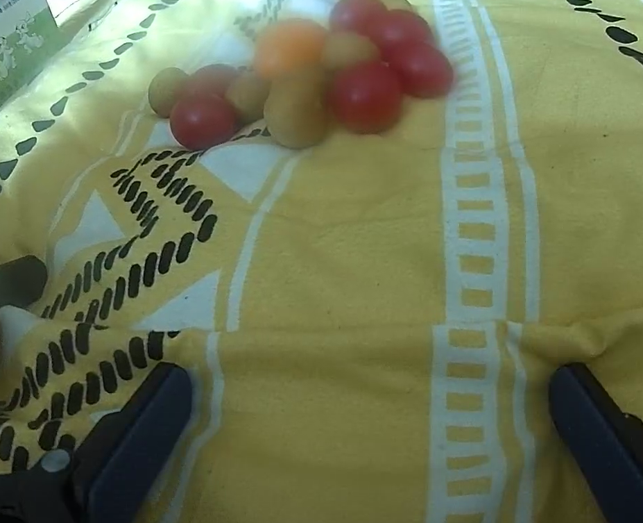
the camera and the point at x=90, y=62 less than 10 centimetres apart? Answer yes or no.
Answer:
no
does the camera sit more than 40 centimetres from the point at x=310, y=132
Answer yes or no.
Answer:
no
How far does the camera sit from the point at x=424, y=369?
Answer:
9.1 centimetres
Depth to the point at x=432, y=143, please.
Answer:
14.2 centimetres
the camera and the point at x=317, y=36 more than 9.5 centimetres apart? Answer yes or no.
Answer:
yes
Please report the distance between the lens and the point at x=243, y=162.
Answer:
15.3 centimetres
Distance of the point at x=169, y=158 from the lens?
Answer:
17.0 centimetres
